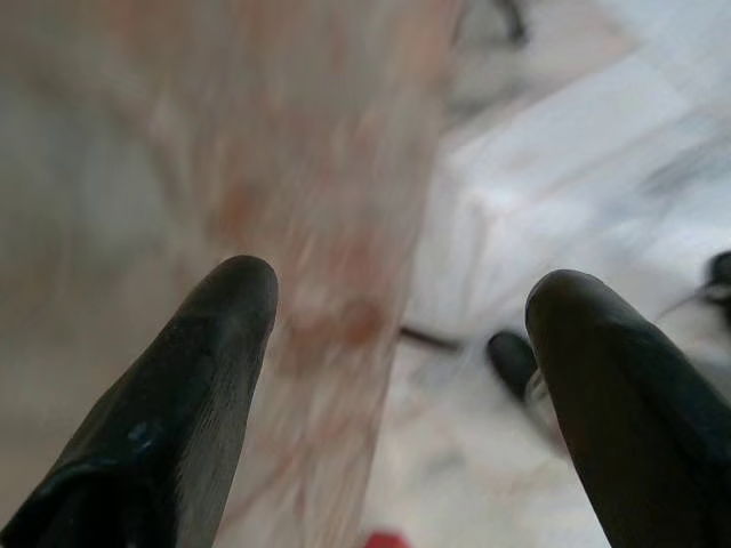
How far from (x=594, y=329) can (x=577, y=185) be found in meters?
0.674

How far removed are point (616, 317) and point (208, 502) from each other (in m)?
0.070

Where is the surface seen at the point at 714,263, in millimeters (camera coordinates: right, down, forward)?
(461, -13, 610)

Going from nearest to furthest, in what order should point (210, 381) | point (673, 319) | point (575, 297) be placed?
point (210, 381)
point (575, 297)
point (673, 319)

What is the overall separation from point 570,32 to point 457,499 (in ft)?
2.563

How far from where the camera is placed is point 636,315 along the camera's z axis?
7.7cm

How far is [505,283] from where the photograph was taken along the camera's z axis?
2.194ft

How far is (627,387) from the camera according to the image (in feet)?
0.215

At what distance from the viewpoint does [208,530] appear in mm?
69

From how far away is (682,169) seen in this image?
2.129ft

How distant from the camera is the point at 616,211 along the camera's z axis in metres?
0.651

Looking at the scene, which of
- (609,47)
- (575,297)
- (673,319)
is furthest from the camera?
(609,47)

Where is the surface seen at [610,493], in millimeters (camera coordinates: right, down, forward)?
(38, 34, 71)

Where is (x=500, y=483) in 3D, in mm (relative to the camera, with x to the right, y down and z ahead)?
(185, 292, 639)

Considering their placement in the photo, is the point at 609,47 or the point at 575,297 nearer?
the point at 575,297

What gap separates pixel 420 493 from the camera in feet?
2.181

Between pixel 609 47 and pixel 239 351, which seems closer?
pixel 239 351

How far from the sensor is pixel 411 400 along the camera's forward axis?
68.1 centimetres

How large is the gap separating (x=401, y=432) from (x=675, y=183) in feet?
1.727

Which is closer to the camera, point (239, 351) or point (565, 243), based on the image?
point (239, 351)

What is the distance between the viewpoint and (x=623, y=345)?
70 mm
